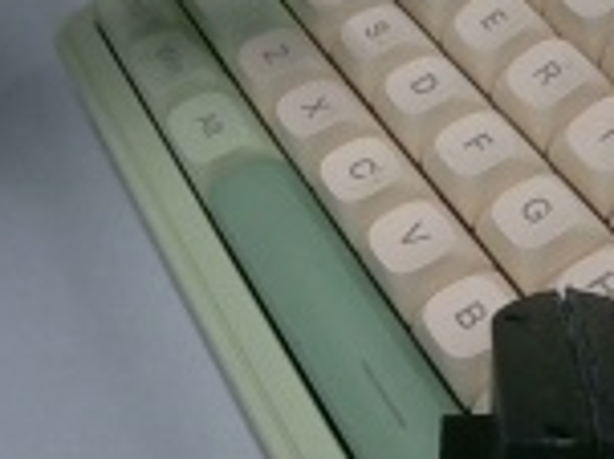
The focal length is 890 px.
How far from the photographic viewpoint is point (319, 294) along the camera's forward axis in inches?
6.00

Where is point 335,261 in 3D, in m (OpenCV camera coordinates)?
(0.005, 0.006, 0.155)

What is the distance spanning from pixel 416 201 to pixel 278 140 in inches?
1.46

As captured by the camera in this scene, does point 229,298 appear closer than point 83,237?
Yes

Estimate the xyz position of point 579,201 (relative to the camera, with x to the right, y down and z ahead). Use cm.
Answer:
(4.6, -0.5, 14.5)

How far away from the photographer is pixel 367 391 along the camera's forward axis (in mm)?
139

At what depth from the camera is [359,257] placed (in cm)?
15.9

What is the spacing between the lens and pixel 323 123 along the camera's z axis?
0.567 ft

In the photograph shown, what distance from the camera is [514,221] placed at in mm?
145

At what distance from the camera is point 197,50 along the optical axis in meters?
0.200

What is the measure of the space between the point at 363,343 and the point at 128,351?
0.067m

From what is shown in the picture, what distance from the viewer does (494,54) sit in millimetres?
168

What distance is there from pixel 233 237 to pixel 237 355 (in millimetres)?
23

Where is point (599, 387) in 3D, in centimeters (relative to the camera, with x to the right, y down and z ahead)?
(2.8, 1.5, 8.2)

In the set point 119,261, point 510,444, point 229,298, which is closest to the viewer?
point 510,444

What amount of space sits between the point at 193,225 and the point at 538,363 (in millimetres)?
99

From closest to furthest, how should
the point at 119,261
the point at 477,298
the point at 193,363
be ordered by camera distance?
the point at 477,298, the point at 193,363, the point at 119,261

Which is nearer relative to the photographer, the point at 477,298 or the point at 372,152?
the point at 477,298

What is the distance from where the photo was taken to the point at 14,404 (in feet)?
0.637

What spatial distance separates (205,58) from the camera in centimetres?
19.8

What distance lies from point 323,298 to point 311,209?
0.81 inches

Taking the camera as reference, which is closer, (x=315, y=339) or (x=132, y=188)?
(x=315, y=339)

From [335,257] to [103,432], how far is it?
63 millimetres
